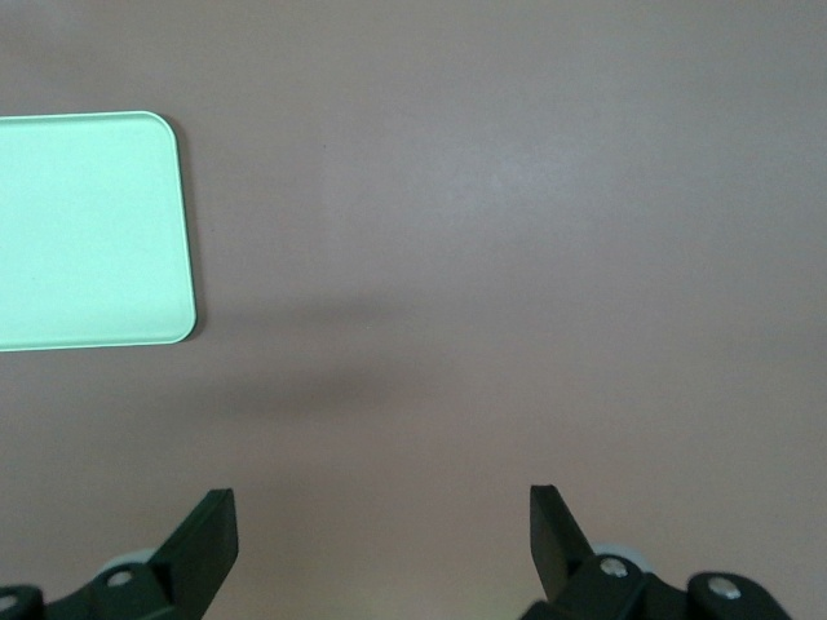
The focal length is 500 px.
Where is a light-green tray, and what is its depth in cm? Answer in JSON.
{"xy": [96, 274], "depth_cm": 58.6}
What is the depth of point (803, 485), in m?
0.631
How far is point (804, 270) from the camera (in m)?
0.588
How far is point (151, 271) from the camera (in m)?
0.586
